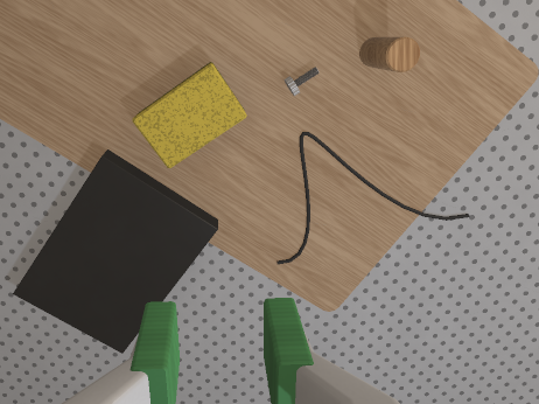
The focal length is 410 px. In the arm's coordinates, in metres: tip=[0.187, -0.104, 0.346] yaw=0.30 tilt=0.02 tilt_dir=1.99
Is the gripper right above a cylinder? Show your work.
Cylinder: at (390, 53)
Spot straight below the gripper: (215, 129)
Gap right in the picture ≈ 0.147 m
Gap up in the picture ≈ 0.068 m
Picture right, in the arm's axes = (cos(yaw), sin(yaw)) = (cos(0.30), sin(0.30)) = (0.955, 0.296)
Picture up, in the arm's axes = (-sin(yaw), cos(yaw)) = (-0.296, 0.955)
Move = gap right × picture right + gap up × picture up = 0.147 × (0.955, 0.296) + 0.068 × (-0.296, 0.955) = (0.120, 0.108) m
Goal = tip + move = (0.187, -0.104) + (0.120, 0.108) = (0.307, 0.004) m
Distance to move = √(0.120² + 0.108²) = 0.161 m
Lined up (within 0.02 m)? 0.161 ≥ 0.02, so no
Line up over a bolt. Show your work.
Bolt: at (300, 81)
Spot straight below the gripper: (215, 129)
Gap right in the picture ≈ 0.084 m
Gap up in the picture ≈ 0.041 m
Picture right, in the arm's axes = (cos(yaw), sin(yaw)) = (cos(0.30), sin(0.30)) = (0.955, 0.296)
Picture up, in the arm's axes = (-sin(yaw), cos(yaw)) = (-0.296, 0.955)
Move = gap right × picture right + gap up × picture up = 0.084 × (0.955, 0.296) + 0.041 × (-0.296, 0.955) = (0.068, 0.064) m
Goal = tip + move = (0.187, -0.104) + (0.068, 0.064) = (0.255, -0.040) m
Distance to move = √(0.068² + 0.064²) = 0.093 m
Lined up to begin with (within 0.02 m)? 0.093 ≥ 0.02, so no
